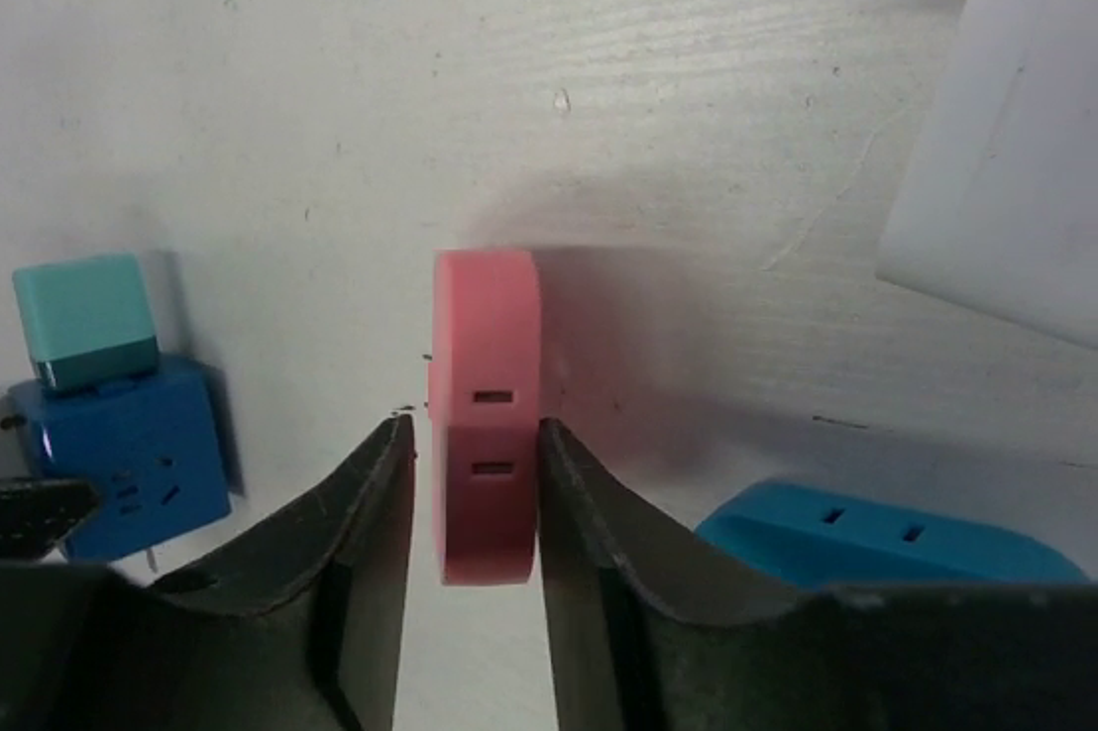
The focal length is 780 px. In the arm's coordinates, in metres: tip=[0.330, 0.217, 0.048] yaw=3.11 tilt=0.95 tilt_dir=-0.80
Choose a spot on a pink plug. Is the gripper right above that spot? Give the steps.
Pink plug: at (484, 420)
Going straight down, the gripper lands at: (472, 436)
Offset right in the picture ≈ 0.007 m
Offset up in the picture ≈ 0.006 m
Picture right, in the arm's axes = (cos(yaw), sin(yaw)) = (cos(3.11), sin(3.11)) = (-1.000, 0.032)
Picture up, in the arm's axes = (-sin(yaw), cos(yaw)) = (-0.032, -1.000)
Move = offset right × picture right + offset up × picture up = 0.007 × (-1.000, 0.032) + 0.006 × (-0.032, -1.000) = (-0.007, -0.006) m
New position = tip + move = (0.330, 0.217) + (-0.007, -0.006) = (0.323, 0.211) m
Length of the move = √((-0.007)² + (-0.006)²) = 0.009 m
Lined up (within 0.02 m)? 0.009 < 0.02, so yes
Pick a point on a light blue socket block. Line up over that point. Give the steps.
Light blue socket block: at (880, 539)
Going straight down, the gripper lands at: (472, 436)
Offset right in the picture ≈ 0.065 m
Offset up in the picture ≈ -0.007 m
Picture right, in the arm's axes = (cos(yaw), sin(yaw)) = (cos(3.11), sin(3.11)) = (-1.000, 0.032)
Picture up, in the arm's axes = (-sin(yaw), cos(yaw)) = (-0.032, -1.000)
Move = offset right × picture right + offset up × picture up = 0.065 × (-1.000, 0.032) + (-0.007) × (-0.032, -1.000) = (-0.065, 0.009) m
New position = tip + move = (0.330, 0.217) + (-0.065, 0.009) = (0.265, 0.226) m
Length of the move = √((-0.065)² + 0.009²) = 0.066 m
Already lined up (within 0.02 m)? 0.066 ≥ 0.02, so no
